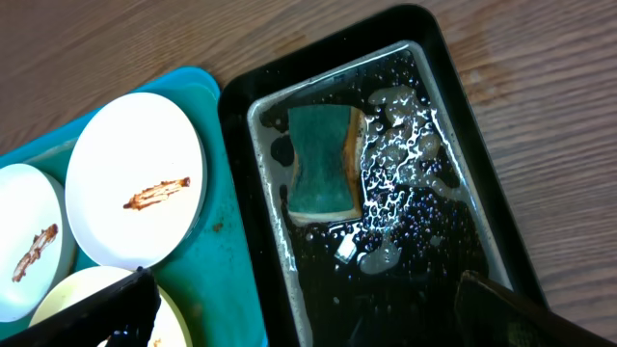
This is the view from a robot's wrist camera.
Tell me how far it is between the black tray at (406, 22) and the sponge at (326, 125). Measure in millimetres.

100 mm

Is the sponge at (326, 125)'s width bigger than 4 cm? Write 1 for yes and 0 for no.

1

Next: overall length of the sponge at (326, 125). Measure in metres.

0.092 m

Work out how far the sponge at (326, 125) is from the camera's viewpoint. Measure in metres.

0.247 m

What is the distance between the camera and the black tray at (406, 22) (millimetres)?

240 mm

